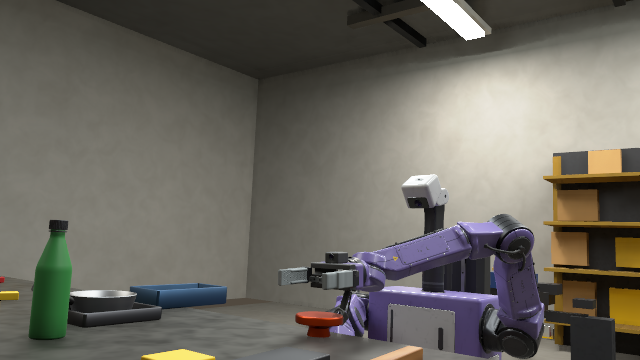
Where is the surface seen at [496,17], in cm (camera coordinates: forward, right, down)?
(728.1, 246.9, -227.3)

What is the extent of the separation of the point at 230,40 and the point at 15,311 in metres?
7.924

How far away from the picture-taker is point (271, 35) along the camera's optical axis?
27.117ft

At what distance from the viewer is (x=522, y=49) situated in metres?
7.400

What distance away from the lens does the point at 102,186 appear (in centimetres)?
779.5

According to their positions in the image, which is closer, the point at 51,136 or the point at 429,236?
the point at 429,236

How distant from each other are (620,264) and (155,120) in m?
6.984

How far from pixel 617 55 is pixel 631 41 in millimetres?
221

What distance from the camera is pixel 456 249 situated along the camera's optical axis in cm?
110.9

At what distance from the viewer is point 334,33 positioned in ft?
26.507

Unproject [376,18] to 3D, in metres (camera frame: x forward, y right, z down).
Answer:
(7.086, 0.769, -2.198)

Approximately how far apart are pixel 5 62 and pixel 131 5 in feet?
5.955

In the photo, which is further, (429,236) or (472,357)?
(429,236)

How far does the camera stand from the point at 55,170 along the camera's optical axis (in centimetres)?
724.7

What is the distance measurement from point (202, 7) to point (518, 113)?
4703mm

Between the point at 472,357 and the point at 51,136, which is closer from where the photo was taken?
the point at 472,357

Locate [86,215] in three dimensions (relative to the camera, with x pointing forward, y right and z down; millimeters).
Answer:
(7579, -3400, 517)

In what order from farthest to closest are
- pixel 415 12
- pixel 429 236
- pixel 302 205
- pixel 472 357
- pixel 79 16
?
pixel 302 205 > pixel 79 16 > pixel 415 12 > pixel 429 236 > pixel 472 357

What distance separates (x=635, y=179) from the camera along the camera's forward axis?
601.1 cm

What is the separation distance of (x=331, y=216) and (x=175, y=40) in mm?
3958

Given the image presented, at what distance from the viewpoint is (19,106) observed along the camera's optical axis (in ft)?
22.641

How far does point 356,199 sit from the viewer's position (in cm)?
879.3

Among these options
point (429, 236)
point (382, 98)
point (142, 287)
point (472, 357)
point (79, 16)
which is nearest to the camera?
point (472, 357)
